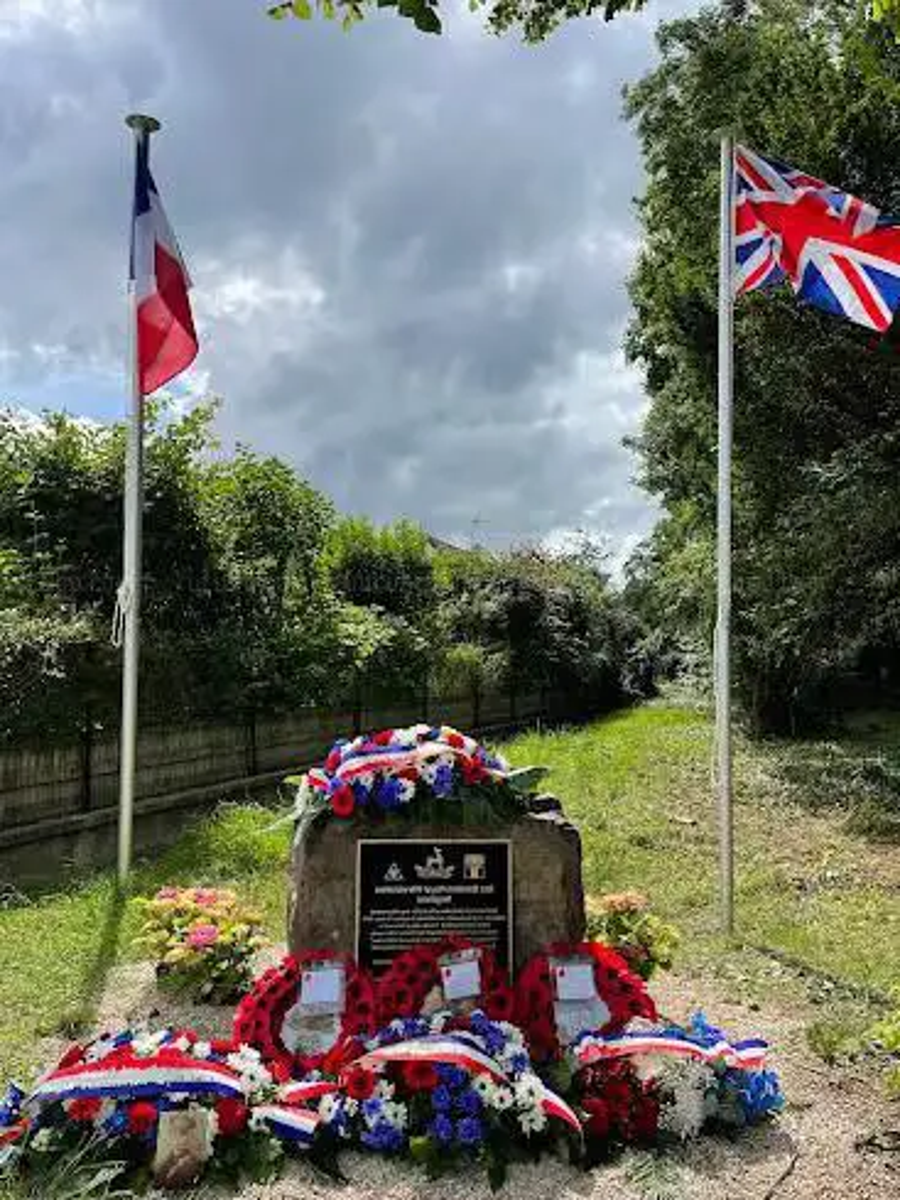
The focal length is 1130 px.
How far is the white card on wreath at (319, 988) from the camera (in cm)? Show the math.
Edges: (327, 960), (327, 1010)
Real span: about 21.4 cm
Span in pixels = 1010 - 960 = 50 px
Distance from the camera = focal length * real span / span in pixels = 1130 * 21.4 / 50 = 483.6 cm
